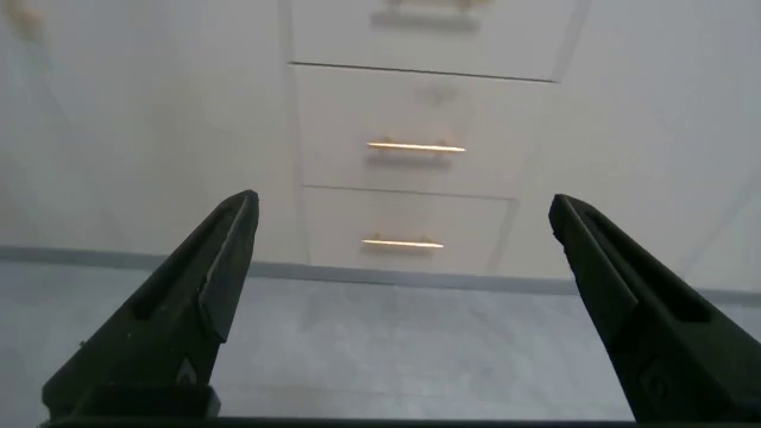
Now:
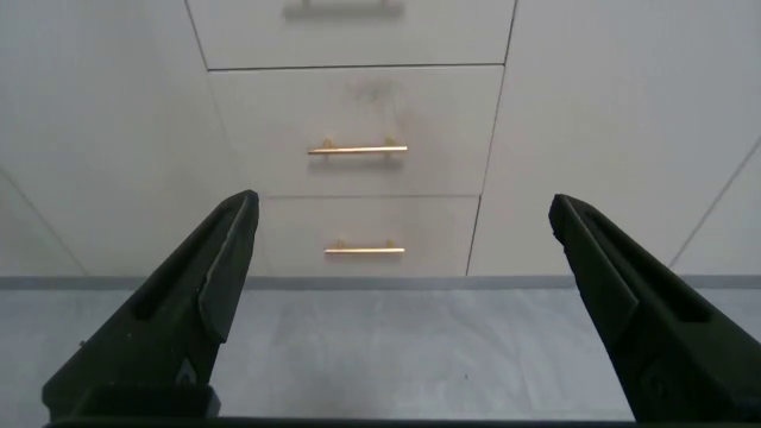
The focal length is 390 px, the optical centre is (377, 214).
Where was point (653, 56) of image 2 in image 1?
[682, 86]
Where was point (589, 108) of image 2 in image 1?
[622, 127]
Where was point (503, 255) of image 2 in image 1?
[526, 258]
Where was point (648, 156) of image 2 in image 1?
[667, 175]
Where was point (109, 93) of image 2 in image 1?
[194, 75]
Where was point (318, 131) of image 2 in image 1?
[380, 127]
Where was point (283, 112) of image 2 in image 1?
[353, 107]
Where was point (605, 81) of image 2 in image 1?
[639, 104]
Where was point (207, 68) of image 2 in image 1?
[291, 61]
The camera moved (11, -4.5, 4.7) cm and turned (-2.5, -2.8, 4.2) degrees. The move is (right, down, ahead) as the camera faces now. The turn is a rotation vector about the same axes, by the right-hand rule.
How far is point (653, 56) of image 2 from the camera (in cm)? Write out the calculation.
Same point in image 1: (682, 86)
Lens distortion: small
With the camera's turn undone = (682, 86) rotated by (2.5, 2.8, -4.2) degrees = (708, 37)
Parallax in x = 708 − 653 = 55 px
Pixels from centre = 708 − 377 = 331 px
Depth = (focal length × move right − pixels from centre × move ahead) ÷ parallax = (390 × 11 − 331 × 4.7) ÷ 55 = (4290 − 1555.7) ÷ 55 = 2734.3 ÷ 55 = 49.7 cm
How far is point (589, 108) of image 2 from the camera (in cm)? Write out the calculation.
Same point in image 1: (622, 127)
Lens distortion: small
With the camera's turn undone = (622, 127) rotated by (2.5, 2.8, -4.2) degrees = (645, 86)
Parallax in x = 645 − 589 = 56 px
Pixels from centre = 645 − 377 = 268 px
Depth = (focal length × move right − pixels from centre × move ahead) ÷ parallax = (390 × 11 − 268 × 4.7) ÷ 56 = (4290 − 1259.6) ÷ 56 = 3030.4 ÷ 56 = 54.1 cm
